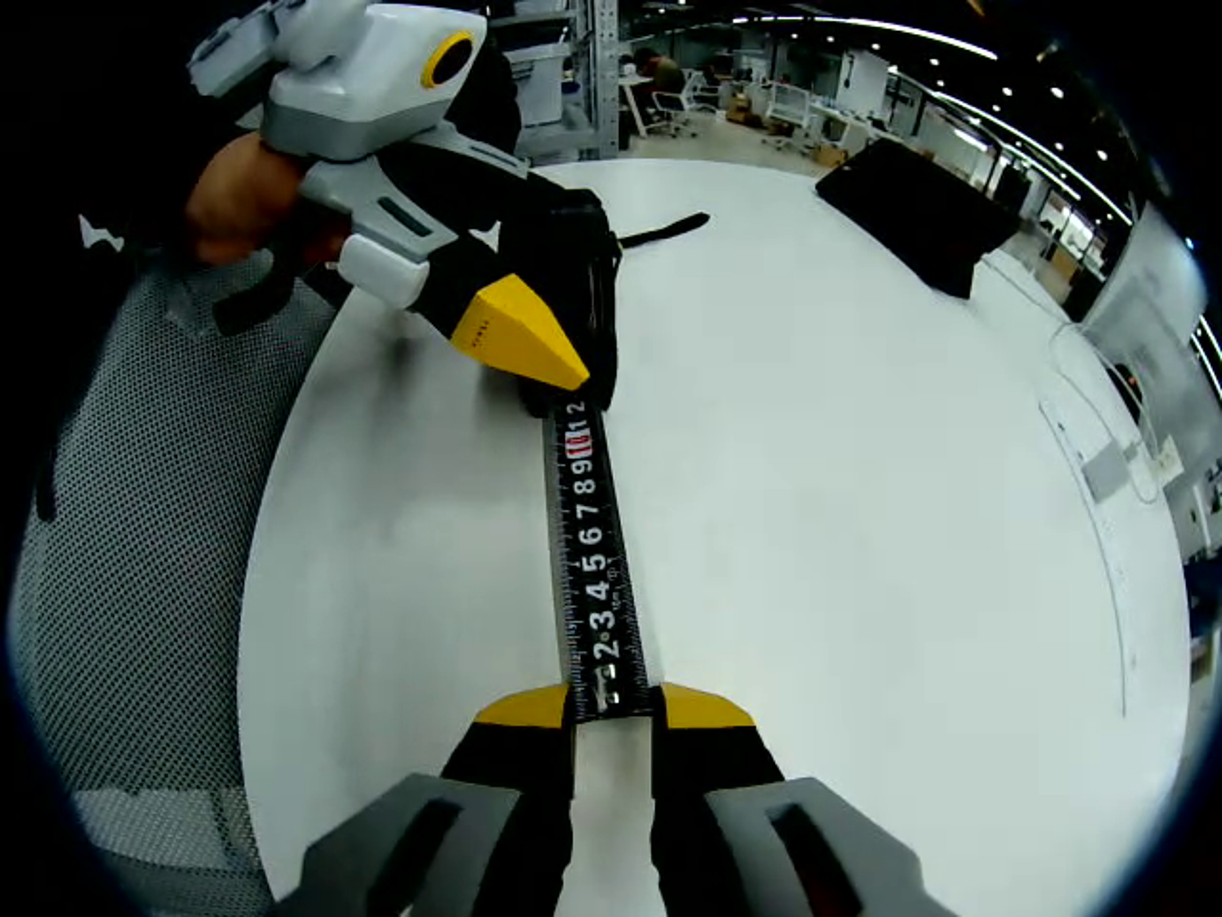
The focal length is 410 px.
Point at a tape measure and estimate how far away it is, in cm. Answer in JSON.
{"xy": [608, 682], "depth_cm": 10.6}
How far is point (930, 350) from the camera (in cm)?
20.6
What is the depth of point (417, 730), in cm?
11.5
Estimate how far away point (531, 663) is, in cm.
12.9
